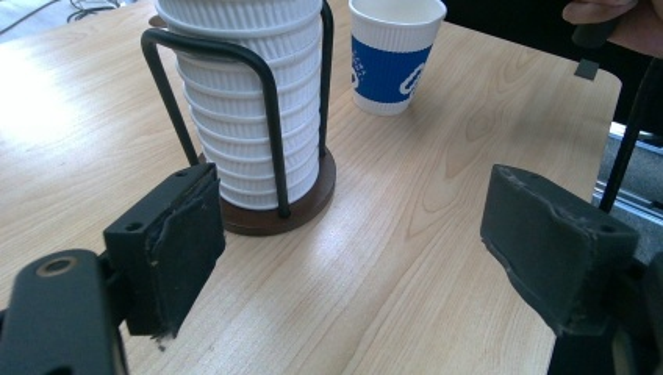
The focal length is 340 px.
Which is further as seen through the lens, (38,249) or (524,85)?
(524,85)

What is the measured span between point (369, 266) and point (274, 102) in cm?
12.1

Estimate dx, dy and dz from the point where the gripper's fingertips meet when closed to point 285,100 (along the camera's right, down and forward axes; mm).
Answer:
(-34, -47, 65)

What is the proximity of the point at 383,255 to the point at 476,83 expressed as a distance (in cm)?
25.5

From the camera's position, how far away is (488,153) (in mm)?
301

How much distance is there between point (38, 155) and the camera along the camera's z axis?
27.3 centimetres

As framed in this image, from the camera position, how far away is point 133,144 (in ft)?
0.941

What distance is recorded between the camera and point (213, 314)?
0.196 meters

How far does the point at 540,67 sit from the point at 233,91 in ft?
1.308

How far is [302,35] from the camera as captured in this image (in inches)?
6.35

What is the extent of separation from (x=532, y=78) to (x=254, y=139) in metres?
0.357

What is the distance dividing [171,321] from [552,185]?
9.8 centimetres

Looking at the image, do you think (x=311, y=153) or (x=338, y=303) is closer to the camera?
(x=338, y=303)

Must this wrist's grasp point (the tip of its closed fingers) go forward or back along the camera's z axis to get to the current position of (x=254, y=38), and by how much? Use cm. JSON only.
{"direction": "forward", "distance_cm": 3.5}

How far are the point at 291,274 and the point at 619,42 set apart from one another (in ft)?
1.021

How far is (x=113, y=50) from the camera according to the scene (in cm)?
38.9

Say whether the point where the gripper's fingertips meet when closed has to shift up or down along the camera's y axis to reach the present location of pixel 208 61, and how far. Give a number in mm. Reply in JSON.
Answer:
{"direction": "up", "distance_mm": 60}

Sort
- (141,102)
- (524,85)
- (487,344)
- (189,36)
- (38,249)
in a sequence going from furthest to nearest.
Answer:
(524,85) → (141,102) → (38,249) → (487,344) → (189,36)

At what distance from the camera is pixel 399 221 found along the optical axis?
24.8cm

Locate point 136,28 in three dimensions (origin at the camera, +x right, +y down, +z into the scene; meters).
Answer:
(-0.247, -0.201, 0.426)

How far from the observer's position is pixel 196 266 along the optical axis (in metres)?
0.087

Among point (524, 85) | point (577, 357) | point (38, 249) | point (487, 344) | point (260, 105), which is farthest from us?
point (524, 85)

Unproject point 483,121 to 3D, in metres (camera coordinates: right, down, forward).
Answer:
(0.150, -0.066, 0.333)

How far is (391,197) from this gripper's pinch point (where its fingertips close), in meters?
0.154

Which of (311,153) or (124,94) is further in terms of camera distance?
(124,94)

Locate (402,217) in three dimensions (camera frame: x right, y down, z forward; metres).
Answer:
(0.052, 0.022, 0.249)

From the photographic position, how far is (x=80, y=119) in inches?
12.00
